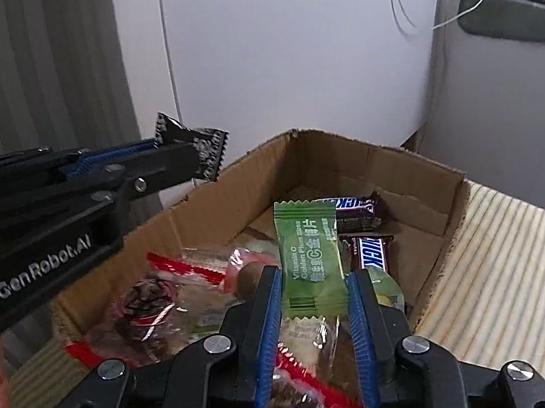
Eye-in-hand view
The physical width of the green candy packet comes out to 2.1 centimeters.
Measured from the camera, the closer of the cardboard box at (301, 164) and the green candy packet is the green candy packet.
